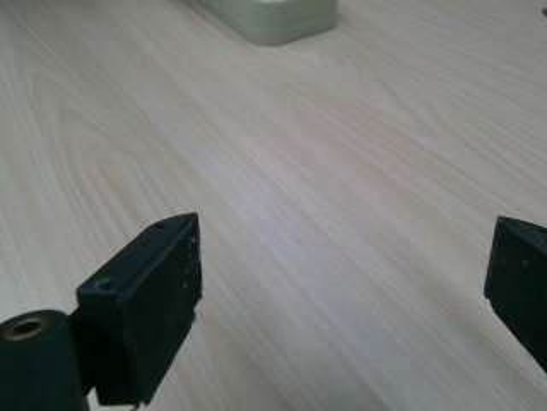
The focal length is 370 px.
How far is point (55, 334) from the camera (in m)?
0.06
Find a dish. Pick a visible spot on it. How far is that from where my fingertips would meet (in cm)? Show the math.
Where the fingertips would meet: pixel (336, 226), depth ≈ 11.2 cm
Dish: pixel (276, 19), depth ≈ 26.7 cm
Ahead = object depth − fingertip depth = 26.7 − 11.2 = 15.5 cm
Right of the fingertips ≈ -3.1 cm
Down from the fingertips ≈ -14.0 cm
Straight-line distance = √(ahead² + right² + down²) = √(15.5² + (-3.1)² + (-14.0)²) = 21.1 cm
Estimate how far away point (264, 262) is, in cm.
16.1
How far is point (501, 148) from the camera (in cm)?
22.1
